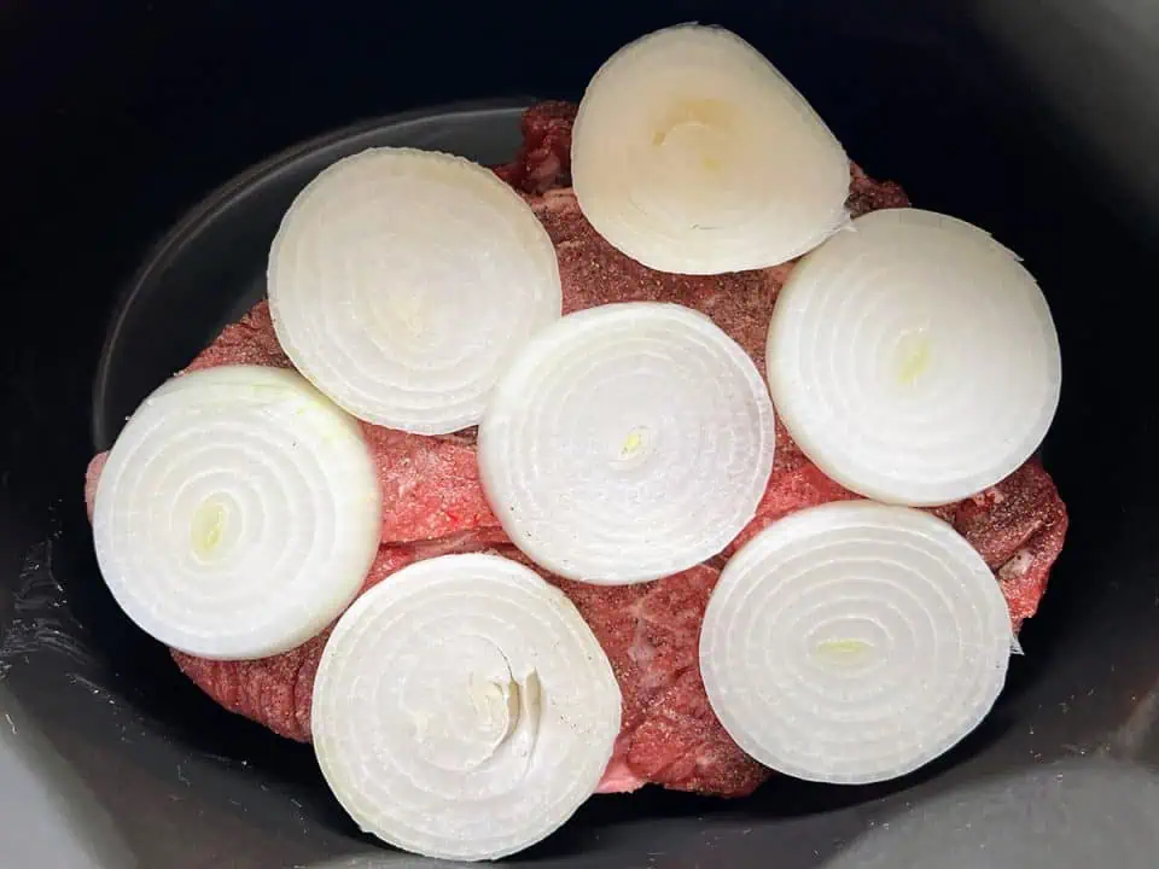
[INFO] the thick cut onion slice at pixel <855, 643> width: 0.08 m.
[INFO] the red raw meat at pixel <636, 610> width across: 0.18 m.
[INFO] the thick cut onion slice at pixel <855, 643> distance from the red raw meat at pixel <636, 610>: 0.06 m.
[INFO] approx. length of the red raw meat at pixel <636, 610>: 0.25 m.
